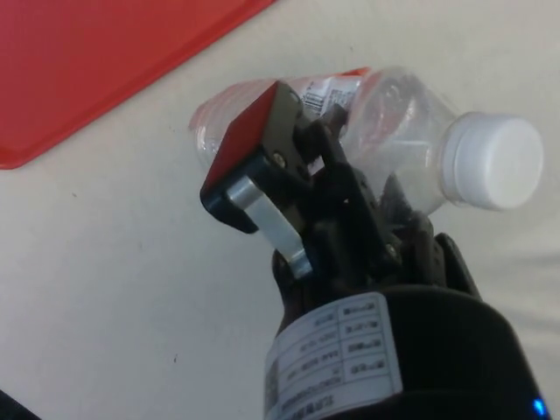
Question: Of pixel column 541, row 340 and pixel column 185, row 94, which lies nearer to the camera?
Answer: pixel column 185, row 94

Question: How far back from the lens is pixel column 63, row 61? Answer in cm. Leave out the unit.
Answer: 45.5

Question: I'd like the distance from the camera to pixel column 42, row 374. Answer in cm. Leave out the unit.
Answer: 67.3

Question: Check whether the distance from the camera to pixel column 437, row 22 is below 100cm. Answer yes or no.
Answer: Yes.

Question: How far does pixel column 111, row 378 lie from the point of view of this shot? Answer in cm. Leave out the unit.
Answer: 68.1

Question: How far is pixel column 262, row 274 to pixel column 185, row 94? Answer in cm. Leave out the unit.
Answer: 21.6

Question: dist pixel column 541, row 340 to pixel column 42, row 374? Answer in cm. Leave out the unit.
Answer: 61.3

